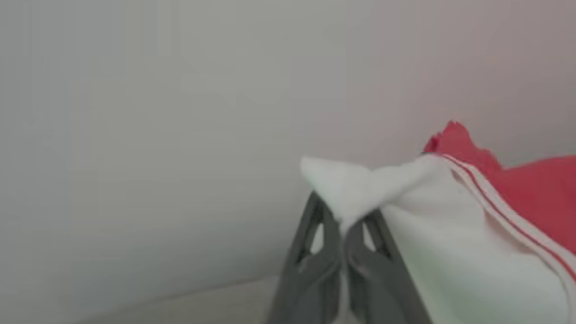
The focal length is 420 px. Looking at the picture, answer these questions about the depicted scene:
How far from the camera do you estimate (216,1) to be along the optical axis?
12.16 inches

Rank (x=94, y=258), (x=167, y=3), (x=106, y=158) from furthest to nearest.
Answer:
(x=94, y=258), (x=106, y=158), (x=167, y=3)

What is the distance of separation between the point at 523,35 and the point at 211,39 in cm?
25.4

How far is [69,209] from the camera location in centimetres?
41.6

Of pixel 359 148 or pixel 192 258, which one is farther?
pixel 192 258

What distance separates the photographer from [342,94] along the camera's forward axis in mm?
345

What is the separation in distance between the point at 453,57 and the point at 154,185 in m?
0.281

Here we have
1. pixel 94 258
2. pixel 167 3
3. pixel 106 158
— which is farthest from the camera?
pixel 94 258

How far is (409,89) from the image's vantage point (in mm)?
344

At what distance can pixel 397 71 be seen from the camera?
1.109 ft

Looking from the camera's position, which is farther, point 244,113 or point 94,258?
point 94,258

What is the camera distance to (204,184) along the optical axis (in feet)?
1.280

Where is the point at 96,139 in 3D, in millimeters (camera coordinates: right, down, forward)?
(-155, -19, 365)

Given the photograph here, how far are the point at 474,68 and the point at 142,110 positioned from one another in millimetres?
275

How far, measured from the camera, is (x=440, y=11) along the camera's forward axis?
0.317 m

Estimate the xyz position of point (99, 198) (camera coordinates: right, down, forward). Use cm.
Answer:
(-16.8, 3.3, 40.6)

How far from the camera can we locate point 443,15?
1.043 feet

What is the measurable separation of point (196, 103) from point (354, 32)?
0.455 feet

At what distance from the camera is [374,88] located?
0.343 meters

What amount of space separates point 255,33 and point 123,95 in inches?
4.48

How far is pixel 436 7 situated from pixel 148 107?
0.242 meters

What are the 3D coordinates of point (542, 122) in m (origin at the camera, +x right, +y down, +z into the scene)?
(0.228, -0.034, 0.352)

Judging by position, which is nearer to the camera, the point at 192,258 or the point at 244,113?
the point at 244,113
